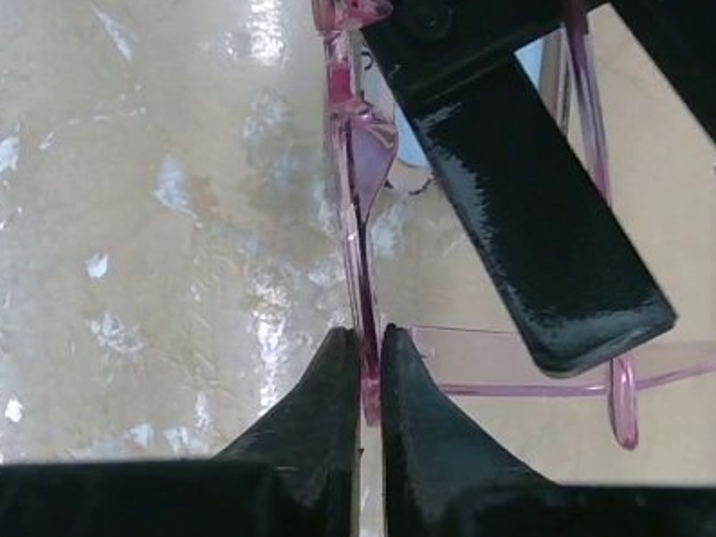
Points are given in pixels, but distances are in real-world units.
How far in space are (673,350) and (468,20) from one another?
1.112 ft

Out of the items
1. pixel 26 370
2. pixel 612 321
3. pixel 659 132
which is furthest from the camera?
pixel 659 132

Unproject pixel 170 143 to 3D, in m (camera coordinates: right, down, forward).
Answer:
(-0.084, -0.056, 0.319)

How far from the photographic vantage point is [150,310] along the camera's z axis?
320 millimetres

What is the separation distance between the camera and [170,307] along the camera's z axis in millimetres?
322

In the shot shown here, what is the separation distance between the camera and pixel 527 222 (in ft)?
0.36

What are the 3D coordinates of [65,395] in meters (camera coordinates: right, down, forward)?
(-0.127, 0.055, 0.311)

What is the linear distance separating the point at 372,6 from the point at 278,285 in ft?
0.74

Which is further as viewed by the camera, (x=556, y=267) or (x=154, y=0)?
(x=154, y=0)

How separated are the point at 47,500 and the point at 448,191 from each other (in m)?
0.09

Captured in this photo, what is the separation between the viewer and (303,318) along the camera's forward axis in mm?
340

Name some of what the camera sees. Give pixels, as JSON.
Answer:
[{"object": "sunglasses", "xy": [361, 173]}]

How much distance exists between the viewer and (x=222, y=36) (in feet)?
1.06

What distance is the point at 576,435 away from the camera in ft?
1.26

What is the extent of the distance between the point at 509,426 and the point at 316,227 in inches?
5.80

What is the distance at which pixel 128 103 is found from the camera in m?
0.31

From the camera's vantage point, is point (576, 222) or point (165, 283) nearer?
point (576, 222)

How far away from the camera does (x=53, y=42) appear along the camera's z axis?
303 mm
